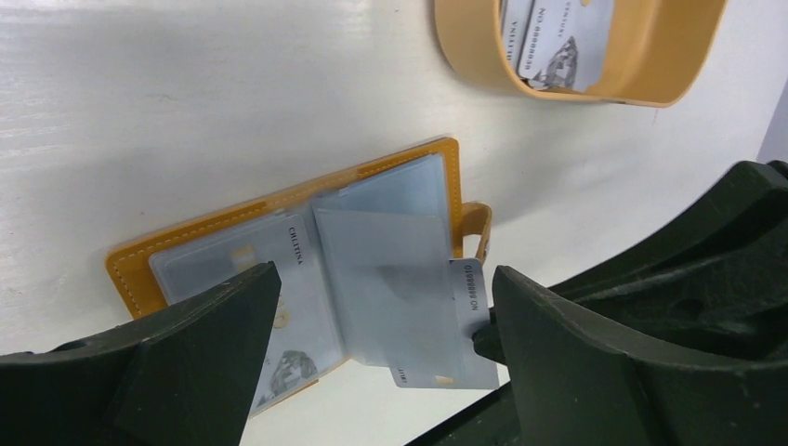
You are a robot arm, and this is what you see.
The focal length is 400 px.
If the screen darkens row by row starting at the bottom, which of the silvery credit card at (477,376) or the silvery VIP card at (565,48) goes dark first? the silvery credit card
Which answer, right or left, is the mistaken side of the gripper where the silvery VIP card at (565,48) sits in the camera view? left
